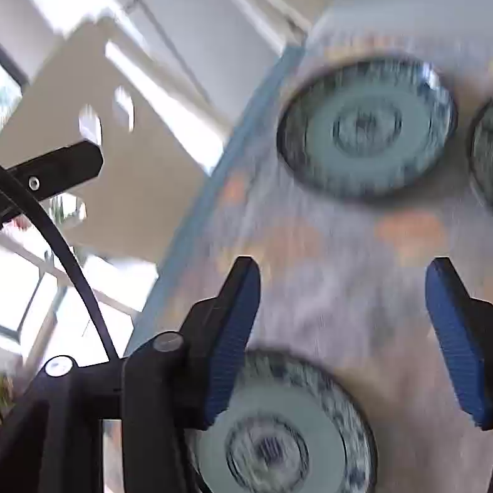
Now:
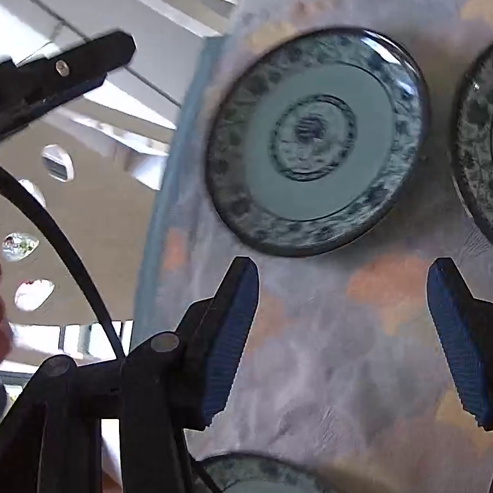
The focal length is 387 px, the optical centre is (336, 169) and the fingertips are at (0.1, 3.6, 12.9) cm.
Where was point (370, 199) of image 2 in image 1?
[404, 172]
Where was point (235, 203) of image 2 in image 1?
[299, 159]
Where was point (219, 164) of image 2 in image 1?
[290, 131]
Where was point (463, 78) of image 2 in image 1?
[482, 108]
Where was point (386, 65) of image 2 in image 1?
[430, 90]
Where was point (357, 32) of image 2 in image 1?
[413, 65]
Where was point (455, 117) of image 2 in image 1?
[472, 131]
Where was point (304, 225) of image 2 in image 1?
[351, 181]
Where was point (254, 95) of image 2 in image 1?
[326, 92]
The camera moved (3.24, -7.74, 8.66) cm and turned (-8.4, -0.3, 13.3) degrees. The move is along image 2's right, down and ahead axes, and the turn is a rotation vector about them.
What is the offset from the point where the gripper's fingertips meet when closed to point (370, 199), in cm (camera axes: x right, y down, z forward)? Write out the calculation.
Match in image 1: (404, 172)
Lens distortion: small
Corrected for the turn = (404, 172) rotated by (8.4, 0.3, -13.3) degrees = (399, 99)
Shift in y = 99 - 199 = -100 px
Pixels from centre = 99 - 169 = -70 px
Depth = (focal length * move down - pixels from centre * move ahead) / shift = (387 * (-7.74) - (-70) * 8.66) / (-100) = (-2995.38 - (-606.2)) / (-100) = -2389.18 / (-100) = 23.9 cm
Right of the camera = (x - centre x) * depth / focal length = (370 - 336) * 23.9 / 387 = 2.1 cm
Down from the camera = (y - centre y) * depth / focal length = (199 - 169) * 23.9 / 387 = 1.9 cm
From the fingertips = (right, down, depth) - fingertips = (2.1, 1.9, 23.9) - (0.1, 3.6, 12.9) = (2.0, -1.7, 11.0) cm
Would closing now pinch that exact spot? no
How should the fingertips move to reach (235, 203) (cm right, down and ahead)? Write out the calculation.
Match in image 1: (299, 159)
Lens distortion: small
Corrected for the turn = (299, 159) rotated by (8.4, 0.3, -13.3) degrees = (293, 111)
Shift in y = 111 - 203 = -92 px
Pixels from centre = 111 - 169 = -58 px
Depth = (focal length * move down - pixels from centre * move ahead) / shift = (387 * (-7.74) - (-58) * 8.66) / (-92) = (-2995.38 - (-502.28)) / (-92) = -2493.1 / (-92) = 27.1 cm
Right of the camera ≈ -7.3 cm
Down from the camera ≈ 2.5 cm
From the fingertips = (right, down, depth) - fingertips = (-7.3, 2.5, 27.1) - (0.1, 3.6, 12.9) = (-7.4, -1.1, 14.2) cm
Would closing now pinch that exact spot? no
